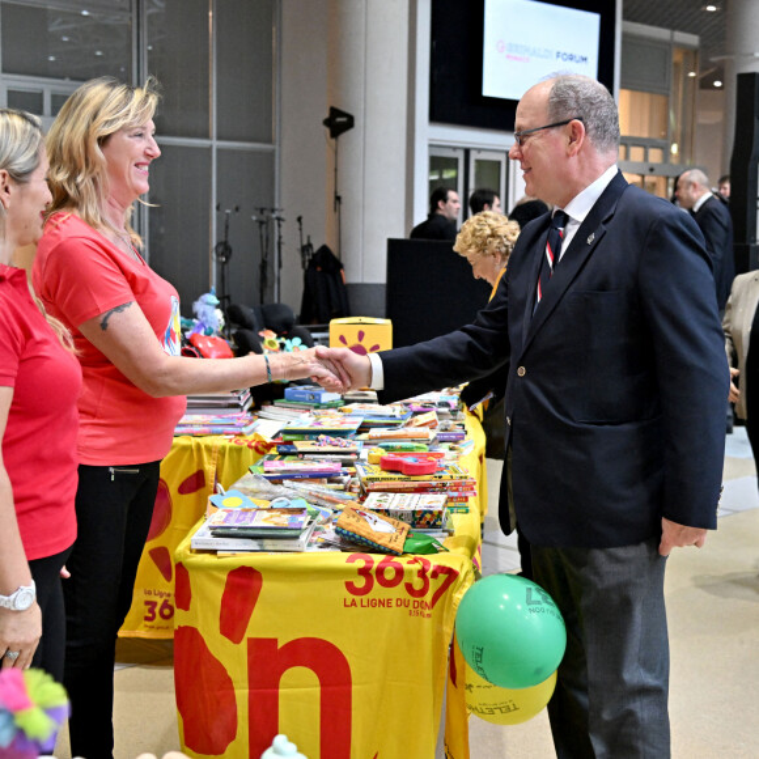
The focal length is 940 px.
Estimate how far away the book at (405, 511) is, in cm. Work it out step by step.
Endpoints: (362, 505), (446, 507)
Real size: about 20.5 cm
Size in the image = sqrt((446 - 362)^2 + (507 - 505)^2) = 84 px
Distance from the camera = focal length * real size / size in the image = 940 * 20.5 / 84 = 229.4 cm
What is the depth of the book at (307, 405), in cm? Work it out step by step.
Endpoints: (270, 404), (344, 403)
Real size: about 28.9 cm
Size in the image = sqrt((344 - 270)^2 + (404 - 403)^2) = 74 px
Distance from the camera = focal length * real size / size in the image = 940 * 28.9 / 74 = 367.1 cm
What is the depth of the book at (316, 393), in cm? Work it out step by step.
Endpoints: (284, 393), (341, 396)
Real size: about 23.0 cm
Size in the image = sqrt((341 - 284)^2 + (396 - 393)^2) = 57 px
Distance from the camera = focal length * real size / size in the image = 940 * 23.0 / 57 = 379.3 cm
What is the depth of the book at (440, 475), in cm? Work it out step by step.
Endpoints: (356, 473), (461, 468)
Real size: about 28.4 cm
Size in the image = sqrt((461 - 356)^2 + (473 - 468)^2) = 105 px
Distance from the camera = focal length * real size / size in the image = 940 * 28.4 / 105 = 254.2 cm
